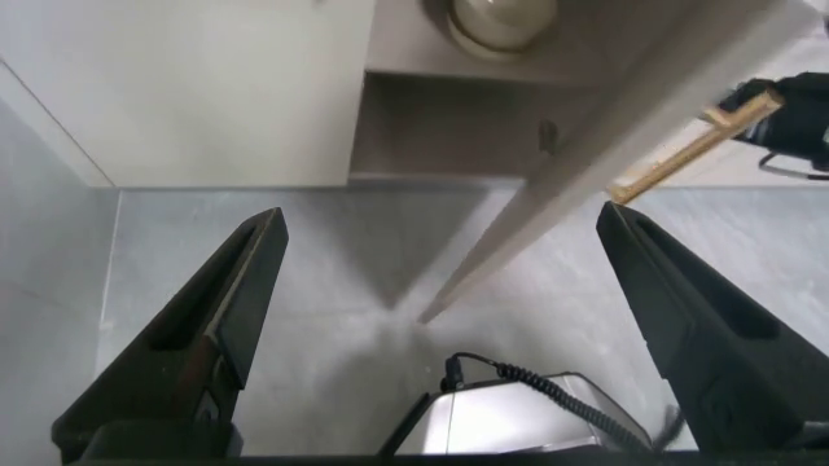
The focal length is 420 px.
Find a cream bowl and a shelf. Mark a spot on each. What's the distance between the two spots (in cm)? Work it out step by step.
Cream bowl: pixel (503, 20), depth ~ 54.8 cm
Shelf: pixel (428, 47), depth ~ 57.9 cm
Difference in the image plane ~ 10.1 cm
Depth difference = 57.9 - 54.8 = 3.1 cm
Total distance = sqrt(difference in the image plane**2 + depth difference**2) = sqrt(10.1**2 + 3.1**2) = 10.6 cm
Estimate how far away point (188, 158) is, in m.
0.661
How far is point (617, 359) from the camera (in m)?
0.918
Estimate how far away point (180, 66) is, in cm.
49.0
